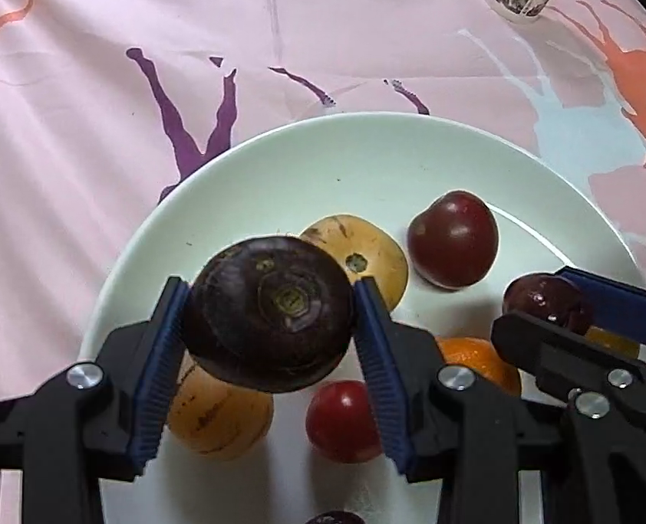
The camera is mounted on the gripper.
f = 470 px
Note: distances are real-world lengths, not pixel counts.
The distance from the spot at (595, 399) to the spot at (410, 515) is 120 mm.
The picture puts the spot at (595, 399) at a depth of 77 mm.
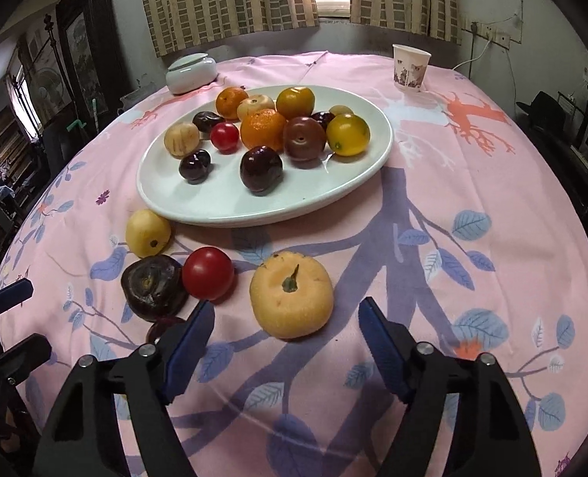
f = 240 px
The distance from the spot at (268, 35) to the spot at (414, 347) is 1296 mm.
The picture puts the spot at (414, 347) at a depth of 71 mm.
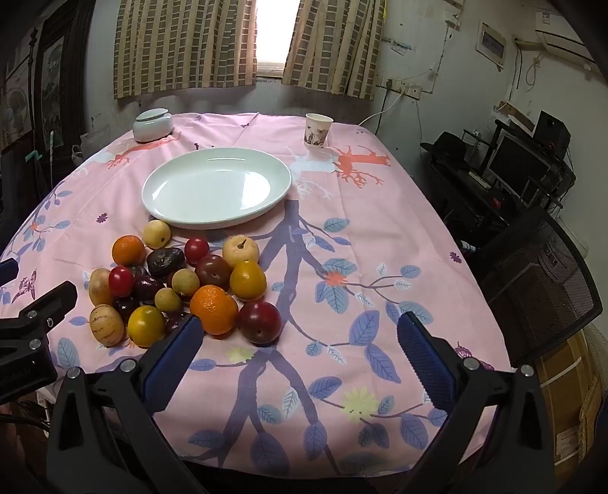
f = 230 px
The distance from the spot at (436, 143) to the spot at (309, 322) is 1323 mm.
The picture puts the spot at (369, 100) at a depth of 1079 mm.
